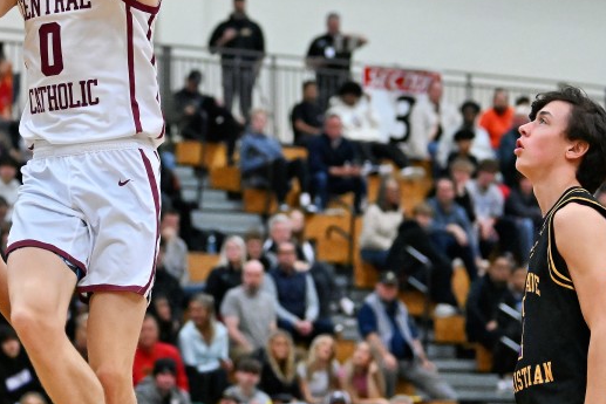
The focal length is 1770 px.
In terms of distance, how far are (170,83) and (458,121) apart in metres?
4.44

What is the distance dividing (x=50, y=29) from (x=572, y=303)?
1.94 metres

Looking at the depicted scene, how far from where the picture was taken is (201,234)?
60.2 feet

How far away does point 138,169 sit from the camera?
5.97 m

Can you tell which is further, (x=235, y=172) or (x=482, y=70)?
(x=482, y=70)

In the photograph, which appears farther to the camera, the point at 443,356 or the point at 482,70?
the point at 482,70

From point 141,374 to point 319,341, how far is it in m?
1.82

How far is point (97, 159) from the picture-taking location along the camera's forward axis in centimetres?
593

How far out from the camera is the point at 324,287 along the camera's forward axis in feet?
57.8

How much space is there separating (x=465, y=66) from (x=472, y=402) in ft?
33.0

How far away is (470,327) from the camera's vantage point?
18259 mm

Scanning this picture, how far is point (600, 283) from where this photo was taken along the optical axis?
5.60 m

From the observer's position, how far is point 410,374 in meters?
16.9

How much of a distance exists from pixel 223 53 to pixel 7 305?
1625 centimetres

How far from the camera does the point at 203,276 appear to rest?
1784 cm

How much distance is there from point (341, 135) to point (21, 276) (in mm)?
14963

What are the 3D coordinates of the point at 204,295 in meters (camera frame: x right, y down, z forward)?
(-0.84, 0.80, 15.03)

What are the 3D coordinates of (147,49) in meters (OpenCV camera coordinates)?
(-0.53, -0.52, 6.04)

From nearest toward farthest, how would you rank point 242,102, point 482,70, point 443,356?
point 443,356 → point 242,102 → point 482,70

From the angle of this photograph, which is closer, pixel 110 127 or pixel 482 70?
pixel 110 127

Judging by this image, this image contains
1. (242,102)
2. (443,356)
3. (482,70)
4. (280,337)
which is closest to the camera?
(280,337)

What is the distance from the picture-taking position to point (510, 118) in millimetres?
23011

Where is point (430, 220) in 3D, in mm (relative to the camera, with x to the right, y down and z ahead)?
(1348, 198, 18915)
